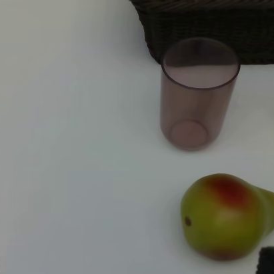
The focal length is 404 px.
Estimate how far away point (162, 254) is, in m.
0.369
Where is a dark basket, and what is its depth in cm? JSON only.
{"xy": [247, 36], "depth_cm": 45.8}
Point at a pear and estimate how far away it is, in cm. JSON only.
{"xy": [227, 216], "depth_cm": 31.7}
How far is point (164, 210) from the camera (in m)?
0.393
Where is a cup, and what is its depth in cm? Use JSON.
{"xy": [198, 92], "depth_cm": 34.9}
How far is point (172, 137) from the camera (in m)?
0.416
